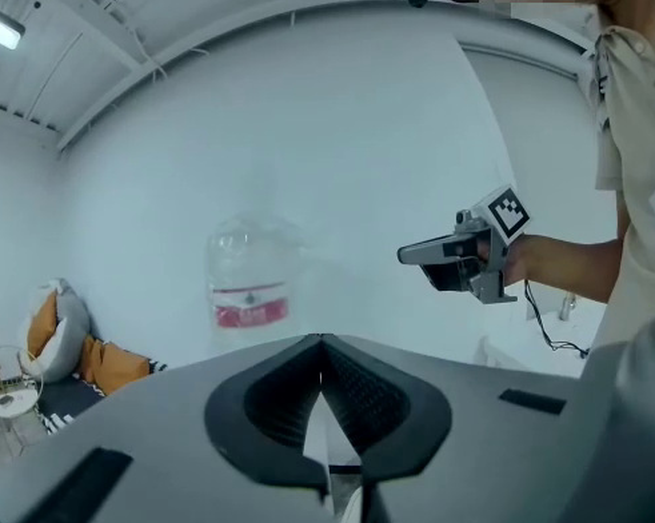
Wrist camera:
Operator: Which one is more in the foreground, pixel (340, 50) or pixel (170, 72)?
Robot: pixel (340, 50)
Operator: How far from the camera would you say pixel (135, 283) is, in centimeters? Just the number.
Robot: 95.2
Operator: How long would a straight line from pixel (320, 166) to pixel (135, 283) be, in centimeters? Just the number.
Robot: 128.7
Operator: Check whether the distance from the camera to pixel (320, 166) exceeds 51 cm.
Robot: Yes.
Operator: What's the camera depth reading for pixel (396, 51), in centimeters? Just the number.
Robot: 69.2
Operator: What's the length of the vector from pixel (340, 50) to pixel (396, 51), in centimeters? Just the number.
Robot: 30.4
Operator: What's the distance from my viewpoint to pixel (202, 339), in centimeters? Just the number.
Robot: 90.8
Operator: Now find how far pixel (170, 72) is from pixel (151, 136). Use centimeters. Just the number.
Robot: 59.7
